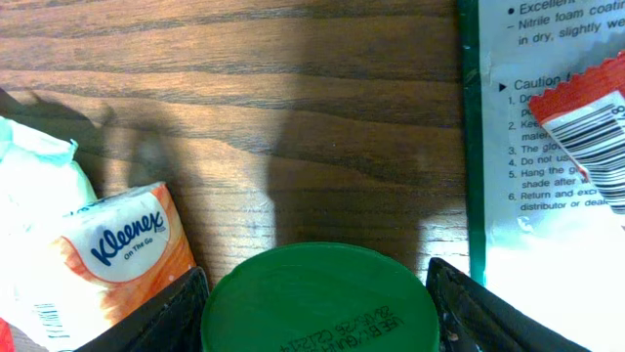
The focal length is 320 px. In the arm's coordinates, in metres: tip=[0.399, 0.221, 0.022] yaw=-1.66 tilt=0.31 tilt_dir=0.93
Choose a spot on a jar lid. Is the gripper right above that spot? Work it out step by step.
Jar lid: pixel (317, 292)
Going straight down, the gripper lands at: (308, 290)
Error right in the image ≈ 0.004 m
Error up in the image ≈ 0.006 m
Image right, in the arm's axes = (cos(yaw), sin(yaw)) = (cos(-1.66), sin(-1.66)) = (-0.089, -0.996)
Image up, in the arm's axes = (-sin(yaw), cos(yaw)) = (0.996, -0.089)
Move = error right · image right + error up · image up = 0.004 · (-0.089, -0.996) + 0.006 · (0.996, -0.089) = (0.006, -0.005) m
Target = tip + move = (0.399, 0.221) + (0.006, -0.005) = (0.405, 0.216) m
Length of the move = √(0.006² + (-0.005)²) = 0.008 m
Lined up (within 0.02 m)? 0.008 < 0.02, so yes
